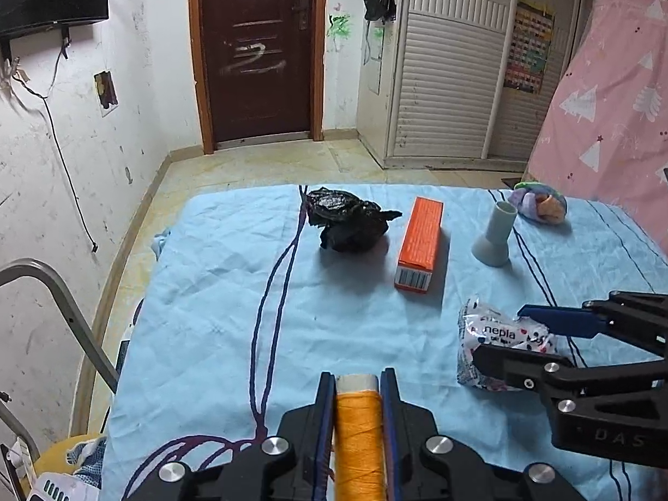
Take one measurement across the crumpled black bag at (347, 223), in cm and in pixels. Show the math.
Actual span ≈ 4.4 cm
Edge pixels: (341, 252), (354, 194)
Span in the image = √((354 - 341)² + (252 - 194)²) = 59 px
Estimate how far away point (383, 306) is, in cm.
21.6
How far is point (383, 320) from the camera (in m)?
0.21
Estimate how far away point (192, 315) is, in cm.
19.9
